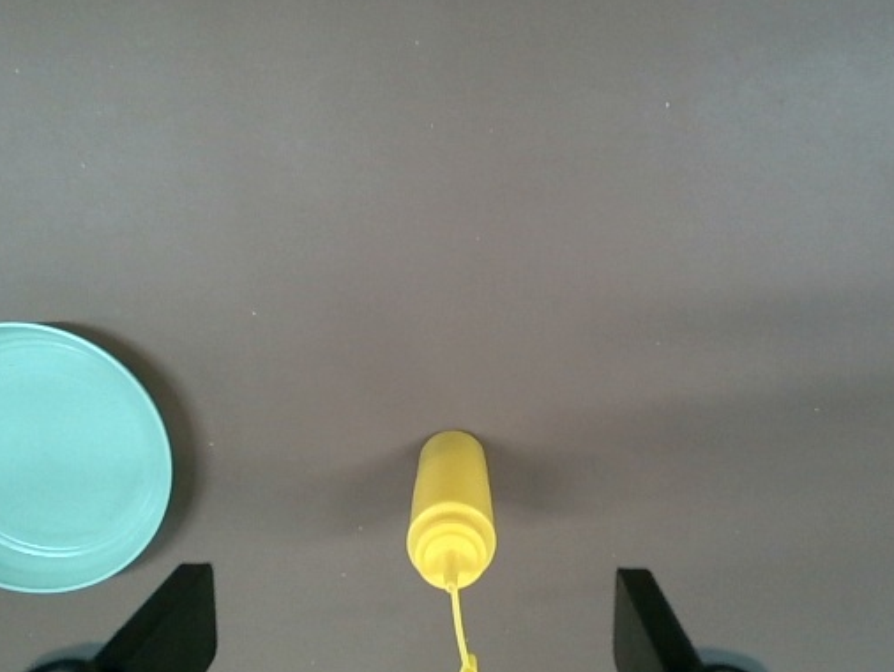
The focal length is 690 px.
Are the gripper and the yellow bottle at column 451, row 517 aligned to within 3.9 cm? Return a boolean.
false
How much more must the gripper move forward for its fingers to be level with the yellow bottle at column 451, row 517 (centimeters)? Use a full sentence.
The axial distance from the jaws to the yellow bottle at column 451, row 517 is 19.2 cm.
